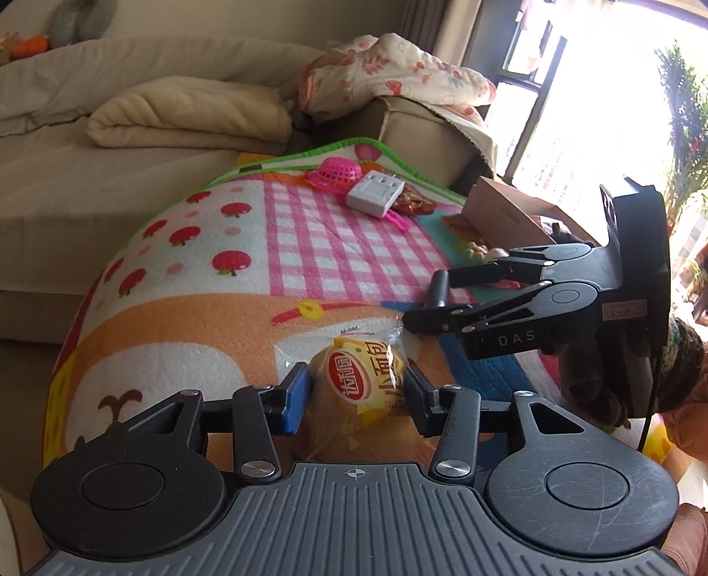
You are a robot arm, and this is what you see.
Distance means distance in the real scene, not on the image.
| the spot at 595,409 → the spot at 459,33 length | 0.99 m |
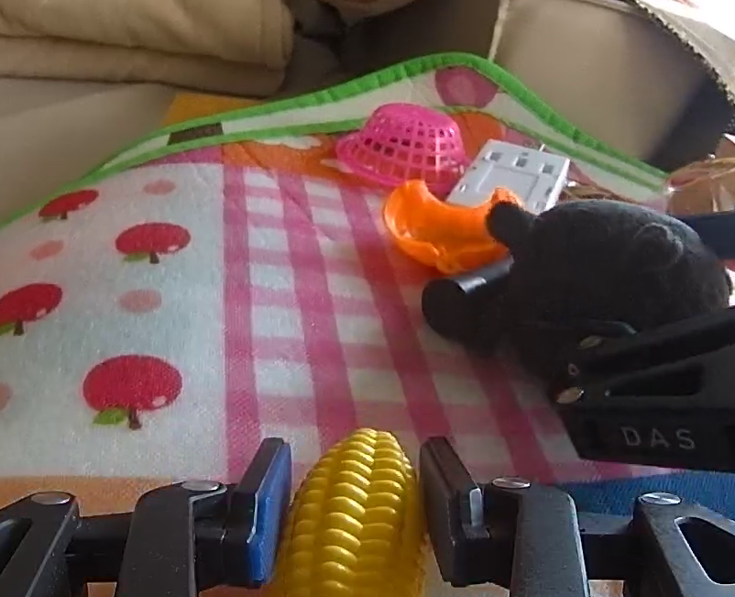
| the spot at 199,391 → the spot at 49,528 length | 0.13 m |
